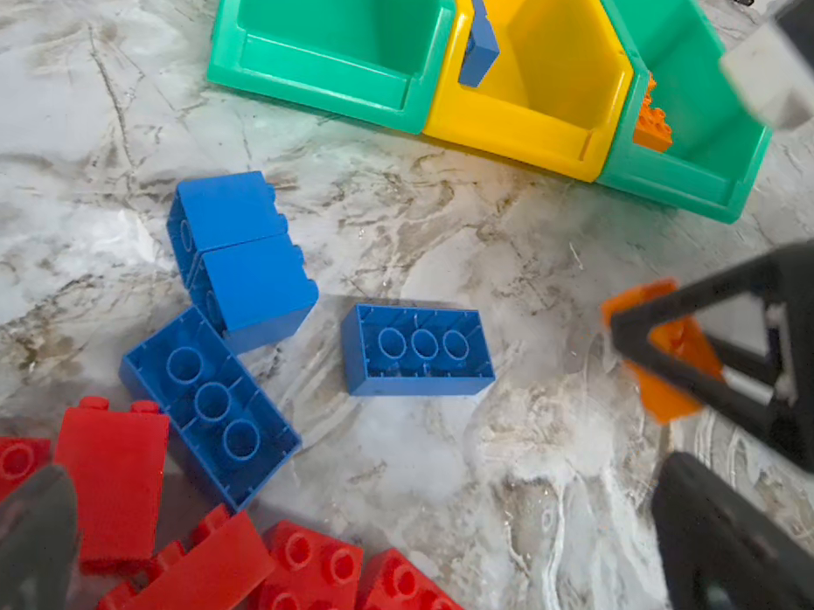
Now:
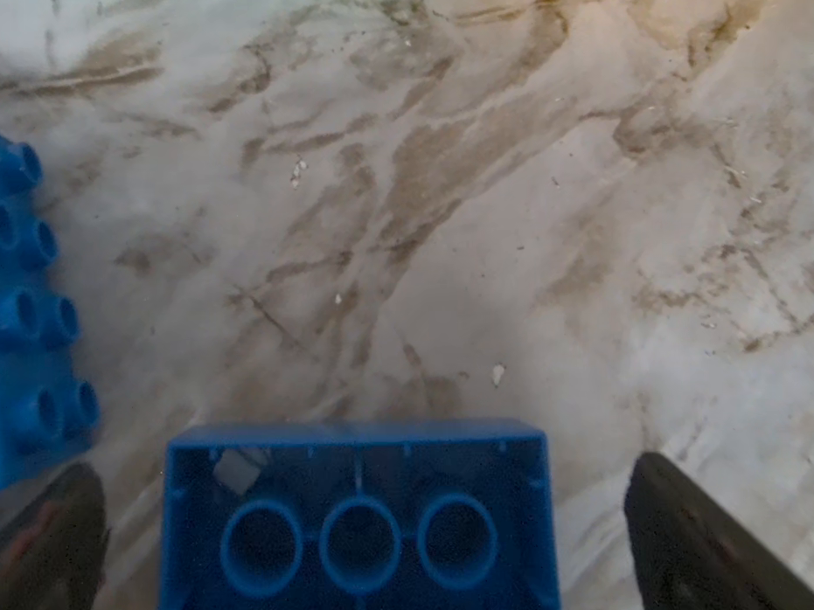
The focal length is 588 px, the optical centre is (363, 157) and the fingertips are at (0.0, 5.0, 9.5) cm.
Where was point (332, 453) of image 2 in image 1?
[411, 313]
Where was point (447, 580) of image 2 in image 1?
[455, 358]
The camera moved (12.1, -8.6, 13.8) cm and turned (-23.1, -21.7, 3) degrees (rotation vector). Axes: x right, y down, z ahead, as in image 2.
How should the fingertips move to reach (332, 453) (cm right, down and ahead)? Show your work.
Match in image 1: (411, 313)
Lens distortion: small
Without the rotation = (411, 313) rotated by (23.1, 21.7, -3) degrees = (656, 63)
Parallax in y = 63 - 453 = -390 px
Pixels from centre = 63 - 157 = -94 px
Depth = (focal length * move down - pixels from centre * move ahead) / parallax = (588 * (-8.6) - (-94) * 13.8) / (-390) = (-5056.8 - (-1297.2)) / (-390) = -3759.6 / (-390) = 9.6 cm
Right of the camera ~ -0.5 cm
Down from the camera ~ 4.5 cm
Offset = (right, down, depth) - fingertips = (-0.5, 4.5, 9.6) - (0.0, 5.0, 9.5) = (-0.5, -0.5, 0.1) cm
Between the fingers? yes
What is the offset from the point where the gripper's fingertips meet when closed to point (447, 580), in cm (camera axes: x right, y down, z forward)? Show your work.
Match in image 1: (455, 358)
Lens distortion: small
Without the rotation = (455, 358) rotated by (23.1, 21.7, -3) degrees = (706, 110)
Parallax in y = 110 - 580 = -470 px
Pixels from centre = 110 - 157 = -47 px
Depth = (focal length * move down - pixels from centre * move ahead) / parallax = (588 * (-8.6) - (-47) * 13.8) / (-470) = (-5056.8 - (-648.6)) / (-470) = -4408.2 / (-470) = 9.4 cm
Right of the camera ~ 1.3 cm
Down from the camera ~ 6.3 cm
Offset = (right, down, depth) - fingertips = (1.3, 6.3, 9.4) - (0.0, 5.0, 9.5) = (1.3, 1.3, -0.1) cm
Between the fingers? maybe
